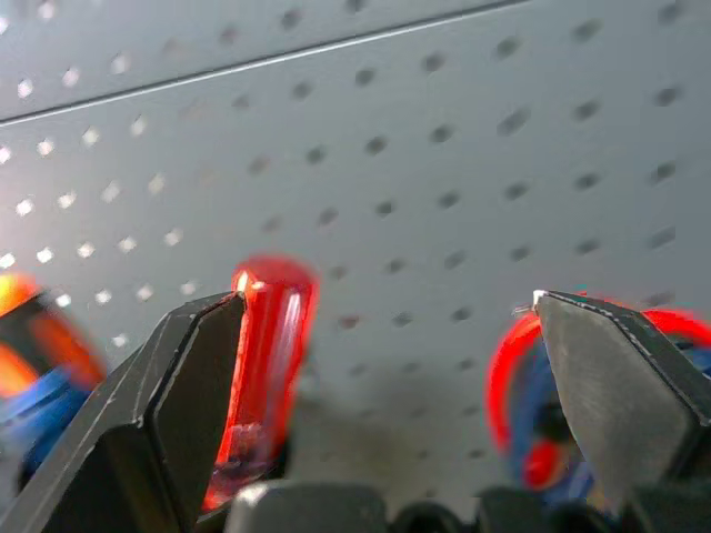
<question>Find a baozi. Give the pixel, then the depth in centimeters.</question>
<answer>I can't see the baozi here.</answer>
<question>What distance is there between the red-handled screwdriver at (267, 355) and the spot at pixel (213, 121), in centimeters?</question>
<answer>10.3 cm</answer>
